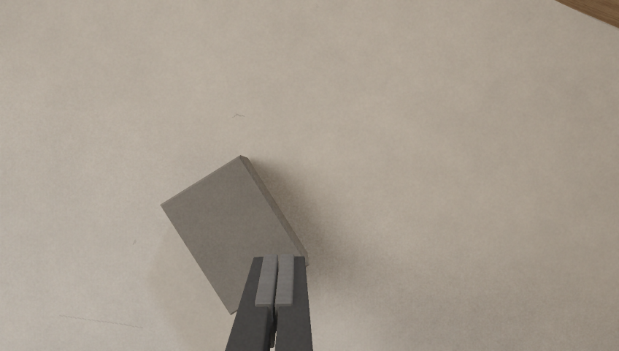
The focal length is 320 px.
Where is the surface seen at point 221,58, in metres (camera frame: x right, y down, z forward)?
(-0.050, -0.066, 0.183)

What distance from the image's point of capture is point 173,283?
0.18 metres

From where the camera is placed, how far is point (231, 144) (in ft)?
0.60

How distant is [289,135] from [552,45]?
0.17m

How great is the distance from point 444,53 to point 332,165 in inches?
3.67

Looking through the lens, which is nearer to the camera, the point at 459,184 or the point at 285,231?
the point at 285,231

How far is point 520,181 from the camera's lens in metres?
0.19

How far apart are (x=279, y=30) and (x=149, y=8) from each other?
2.89 inches

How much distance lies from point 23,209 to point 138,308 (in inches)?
3.28

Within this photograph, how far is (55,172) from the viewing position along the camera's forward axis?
179 millimetres

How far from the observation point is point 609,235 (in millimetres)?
194

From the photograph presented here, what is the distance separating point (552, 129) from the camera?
0.630 ft

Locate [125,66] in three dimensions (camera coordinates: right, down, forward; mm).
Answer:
(-103, -61, 181)

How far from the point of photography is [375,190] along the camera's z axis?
187 mm

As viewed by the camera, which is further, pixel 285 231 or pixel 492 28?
pixel 492 28

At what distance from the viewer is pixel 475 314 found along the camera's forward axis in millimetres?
190
